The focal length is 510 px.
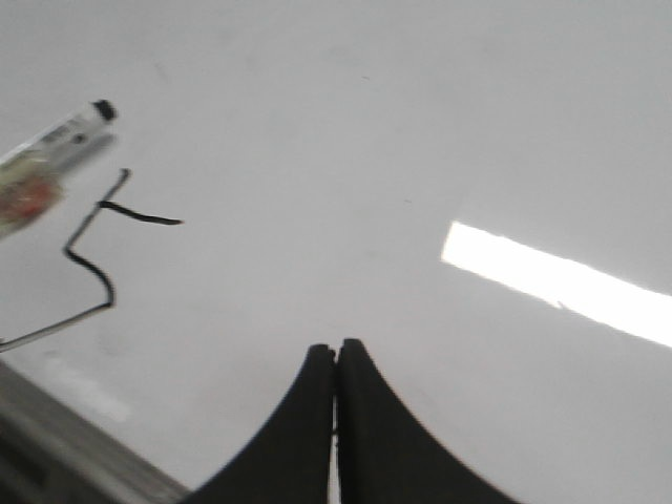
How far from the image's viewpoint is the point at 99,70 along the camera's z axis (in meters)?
0.36

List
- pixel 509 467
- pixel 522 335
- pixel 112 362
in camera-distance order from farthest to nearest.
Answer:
pixel 112 362 > pixel 522 335 > pixel 509 467

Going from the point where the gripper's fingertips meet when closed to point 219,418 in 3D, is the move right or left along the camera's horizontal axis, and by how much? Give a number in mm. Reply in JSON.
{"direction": "left", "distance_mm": 57}

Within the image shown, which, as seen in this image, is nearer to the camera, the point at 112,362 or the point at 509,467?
the point at 509,467

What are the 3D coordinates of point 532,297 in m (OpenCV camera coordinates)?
(0.091, 0.027, 0.245)

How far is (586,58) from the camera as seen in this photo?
30.6 centimetres

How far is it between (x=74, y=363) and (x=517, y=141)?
0.859 ft

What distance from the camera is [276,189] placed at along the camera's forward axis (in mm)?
291

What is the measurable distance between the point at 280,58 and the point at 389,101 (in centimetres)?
8.2

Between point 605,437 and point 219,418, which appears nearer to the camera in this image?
point 605,437

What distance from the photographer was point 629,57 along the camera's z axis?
303mm

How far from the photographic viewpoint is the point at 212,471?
8.99 inches

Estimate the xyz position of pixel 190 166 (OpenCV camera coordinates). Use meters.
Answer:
(-0.089, -0.044, 0.307)

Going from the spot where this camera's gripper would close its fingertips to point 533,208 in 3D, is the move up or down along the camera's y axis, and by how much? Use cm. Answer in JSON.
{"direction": "up", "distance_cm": 4.9}

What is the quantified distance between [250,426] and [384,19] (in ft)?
0.87

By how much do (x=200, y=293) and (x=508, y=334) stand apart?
15.5 cm

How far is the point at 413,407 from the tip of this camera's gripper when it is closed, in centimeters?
12.4

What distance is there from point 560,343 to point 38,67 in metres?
0.38

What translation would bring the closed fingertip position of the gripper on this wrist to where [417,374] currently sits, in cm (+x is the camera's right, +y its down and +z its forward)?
(3.5, 2.9, 11.9)

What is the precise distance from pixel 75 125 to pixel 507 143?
250 millimetres

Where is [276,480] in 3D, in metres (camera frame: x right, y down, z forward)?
(-0.008, 0.030, 0.065)

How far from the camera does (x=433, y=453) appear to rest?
72 mm

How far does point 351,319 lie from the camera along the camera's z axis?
251 mm

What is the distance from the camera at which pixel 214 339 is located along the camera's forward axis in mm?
257

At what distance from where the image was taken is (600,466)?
0.692 feet

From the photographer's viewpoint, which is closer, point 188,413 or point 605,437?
point 605,437

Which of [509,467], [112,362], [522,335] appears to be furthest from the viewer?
[112,362]
